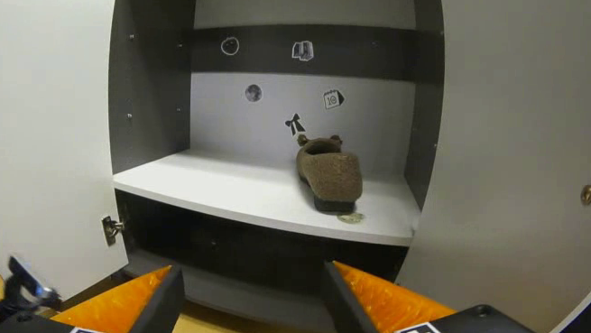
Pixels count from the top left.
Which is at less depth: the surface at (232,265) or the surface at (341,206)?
the surface at (341,206)
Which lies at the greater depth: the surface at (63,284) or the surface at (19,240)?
the surface at (63,284)
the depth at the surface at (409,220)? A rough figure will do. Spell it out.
three hundred seventy millimetres
